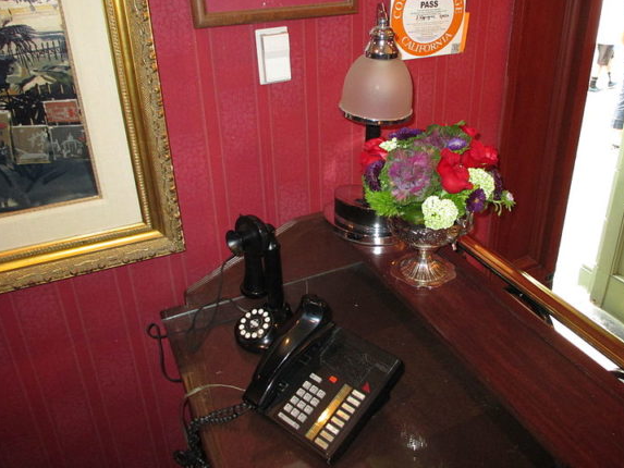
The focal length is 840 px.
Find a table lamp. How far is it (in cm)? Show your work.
Position in the image: (372, 110)
Edges: (357, 241), (383, 5)
Apparent size = sqrt((383 - 357)^2 + (241 - 5)^2) = 237 px
Physical size ≈ 43.5 cm
Distance = focal length * physical size / apparent size = 840 * 43.5 / 237 = 154.2 cm
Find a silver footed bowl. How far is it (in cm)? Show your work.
Position in the image: (425, 251)
Edges: (399, 279), (467, 214)
Apparent size = sqrt((467 - 399)^2 + (279 - 214)^2) = 94 px
Physical size ≈ 17.3 cm
Distance = focal length * physical size / apparent size = 840 * 17.3 / 94 = 154.6 cm
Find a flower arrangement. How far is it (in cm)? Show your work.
Position in the image: (432, 175)
Edges: (363, 171), (501, 180)
Apparent size = sqrt((501 - 363)^2 + (180 - 171)^2) = 138 px
Physical size ≈ 23.8 cm
Distance = focal length * physical size / apparent size = 840 * 23.8 / 138 = 144.9 cm
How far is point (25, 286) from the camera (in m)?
1.531
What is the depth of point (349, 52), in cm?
170.1
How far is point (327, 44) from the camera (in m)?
1.669
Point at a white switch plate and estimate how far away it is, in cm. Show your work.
Position in the image: (273, 54)
Edges: (271, 27), (274, 83)
Apparent size = sqrt((274 - 271)^2 + (83 - 27)^2) = 56 px
Physical size ≈ 10.6 cm
Distance = focal length * physical size / apparent size = 840 * 10.6 / 56 = 159.0 cm
